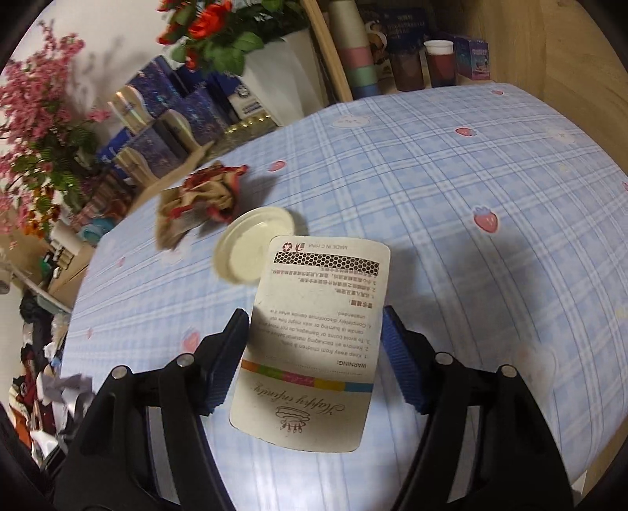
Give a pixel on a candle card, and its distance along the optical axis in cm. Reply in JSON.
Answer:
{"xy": [314, 338], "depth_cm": 10.7}

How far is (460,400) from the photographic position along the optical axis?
5.1cm

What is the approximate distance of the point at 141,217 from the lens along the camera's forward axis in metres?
0.44

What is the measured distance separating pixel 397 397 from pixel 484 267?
0.12 metres

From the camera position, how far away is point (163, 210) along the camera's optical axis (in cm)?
28.1

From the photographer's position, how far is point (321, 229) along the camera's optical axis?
23.0cm

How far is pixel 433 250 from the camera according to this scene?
17.8 centimetres

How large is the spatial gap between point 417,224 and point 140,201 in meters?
0.77

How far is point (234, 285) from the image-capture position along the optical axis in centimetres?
22.7

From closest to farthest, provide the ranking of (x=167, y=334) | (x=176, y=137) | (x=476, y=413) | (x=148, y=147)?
(x=476, y=413)
(x=167, y=334)
(x=148, y=147)
(x=176, y=137)

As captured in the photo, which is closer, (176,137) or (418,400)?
(418,400)

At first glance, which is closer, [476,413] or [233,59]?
[476,413]

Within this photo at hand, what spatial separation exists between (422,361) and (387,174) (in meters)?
0.21

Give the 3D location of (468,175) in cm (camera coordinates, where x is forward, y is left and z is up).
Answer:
(20.7, -16.2, 8.0)

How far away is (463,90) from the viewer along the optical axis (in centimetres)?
32.2

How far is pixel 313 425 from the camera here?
3.47 inches

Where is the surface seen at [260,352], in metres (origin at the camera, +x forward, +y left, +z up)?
(0.108, 0.026, -0.049)

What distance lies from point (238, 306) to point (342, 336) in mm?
133
